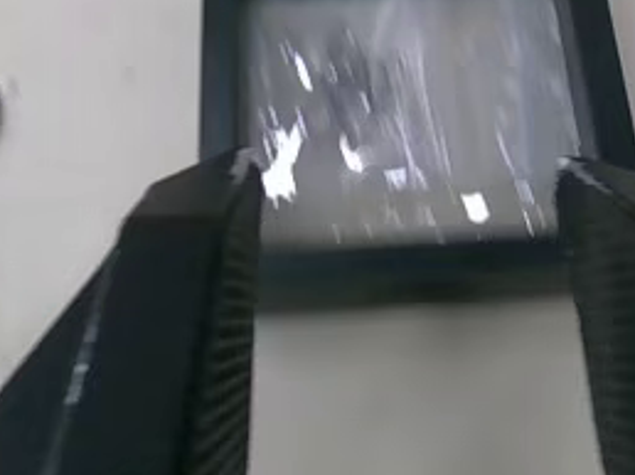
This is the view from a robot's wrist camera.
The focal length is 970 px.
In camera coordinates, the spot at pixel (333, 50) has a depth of 16 centimeters.
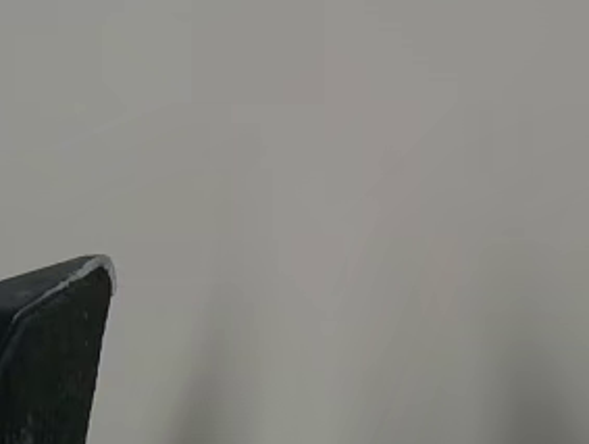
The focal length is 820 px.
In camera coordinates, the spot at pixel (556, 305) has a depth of 14 centimeters.
